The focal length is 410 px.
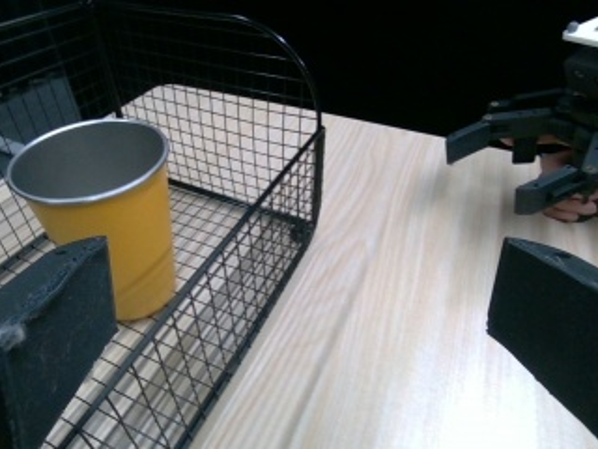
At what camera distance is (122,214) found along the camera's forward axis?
20.1 cm

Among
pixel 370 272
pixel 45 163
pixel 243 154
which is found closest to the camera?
pixel 45 163

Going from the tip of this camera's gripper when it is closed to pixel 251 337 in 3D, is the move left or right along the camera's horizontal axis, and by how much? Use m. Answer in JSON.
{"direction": "left", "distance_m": 0.032}

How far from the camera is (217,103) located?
554mm

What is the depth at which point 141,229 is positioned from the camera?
218 millimetres

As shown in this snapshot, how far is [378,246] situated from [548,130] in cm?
16.4

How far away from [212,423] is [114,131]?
188 millimetres

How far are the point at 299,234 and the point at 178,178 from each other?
154mm

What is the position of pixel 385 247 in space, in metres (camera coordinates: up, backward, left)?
(-0.020, -0.349, -0.072)

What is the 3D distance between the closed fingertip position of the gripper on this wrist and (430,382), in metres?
0.190

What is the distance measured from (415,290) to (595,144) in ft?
0.525

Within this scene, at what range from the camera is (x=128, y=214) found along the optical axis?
0.204 meters

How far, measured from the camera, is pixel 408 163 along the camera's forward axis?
451 millimetres

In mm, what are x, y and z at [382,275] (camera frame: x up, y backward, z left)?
(-40, -326, -65)

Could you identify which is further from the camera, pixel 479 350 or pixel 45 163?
pixel 479 350

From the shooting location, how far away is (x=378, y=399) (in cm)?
24.9

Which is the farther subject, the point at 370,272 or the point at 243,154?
the point at 243,154

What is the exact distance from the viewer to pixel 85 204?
18.6cm

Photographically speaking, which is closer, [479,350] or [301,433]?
[301,433]

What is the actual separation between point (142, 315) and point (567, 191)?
29.9 cm

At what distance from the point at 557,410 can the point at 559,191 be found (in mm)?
138

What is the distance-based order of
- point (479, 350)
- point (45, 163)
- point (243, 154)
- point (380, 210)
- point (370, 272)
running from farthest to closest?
point (243, 154)
point (380, 210)
point (370, 272)
point (479, 350)
point (45, 163)

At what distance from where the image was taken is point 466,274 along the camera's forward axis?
1.087 feet

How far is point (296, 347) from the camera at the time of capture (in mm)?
274

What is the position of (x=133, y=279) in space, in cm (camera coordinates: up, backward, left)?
(-3.4, -24.0, 10.1)

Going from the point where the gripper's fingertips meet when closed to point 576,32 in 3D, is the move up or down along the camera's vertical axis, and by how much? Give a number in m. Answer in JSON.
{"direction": "up", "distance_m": 0.144}

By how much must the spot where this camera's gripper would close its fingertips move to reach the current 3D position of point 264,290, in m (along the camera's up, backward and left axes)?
(-0.042, -0.189, 0.026)
